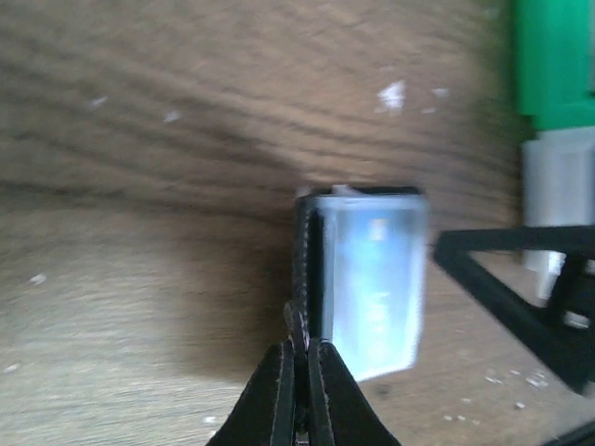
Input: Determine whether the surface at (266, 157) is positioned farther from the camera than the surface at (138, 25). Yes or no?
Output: Yes.
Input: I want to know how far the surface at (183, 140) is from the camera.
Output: The distance from the camera to the surface at (183, 140) is 15.6 centimetres.
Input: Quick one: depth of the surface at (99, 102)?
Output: The surface at (99, 102) has a depth from the camera of 13.8 centimetres.
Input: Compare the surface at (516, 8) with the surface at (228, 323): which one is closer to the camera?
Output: Of the surface at (516, 8) and the surface at (228, 323), the camera is closer to the surface at (228, 323).
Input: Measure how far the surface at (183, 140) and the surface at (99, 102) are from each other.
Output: The surface at (183, 140) and the surface at (99, 102) are 3.2 centimetres apart.
